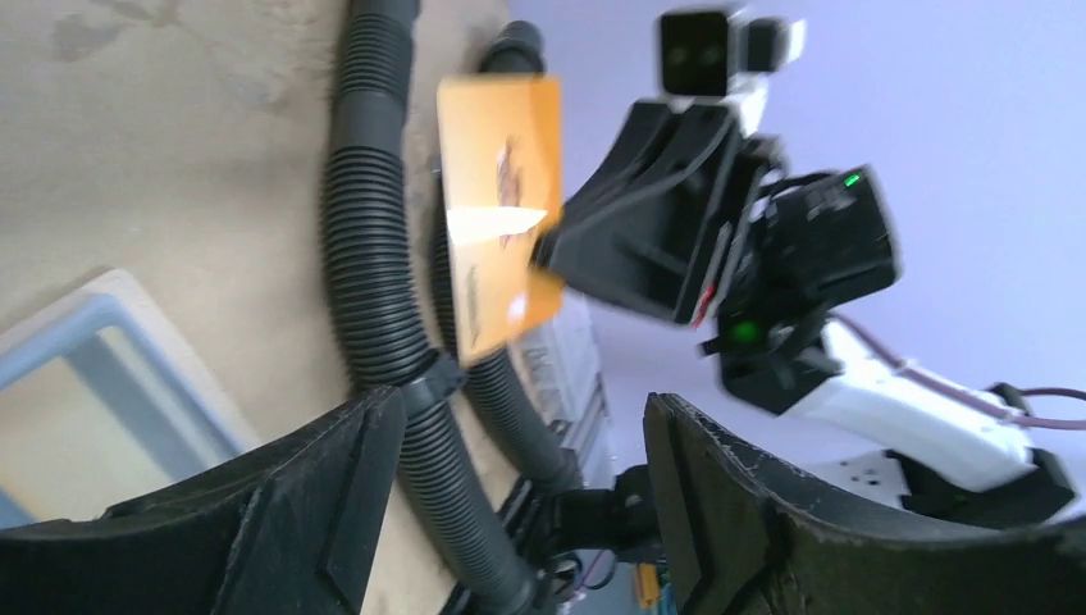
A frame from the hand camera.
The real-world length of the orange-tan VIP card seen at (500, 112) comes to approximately 9 cm.
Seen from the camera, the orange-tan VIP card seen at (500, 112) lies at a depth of 17 cm.
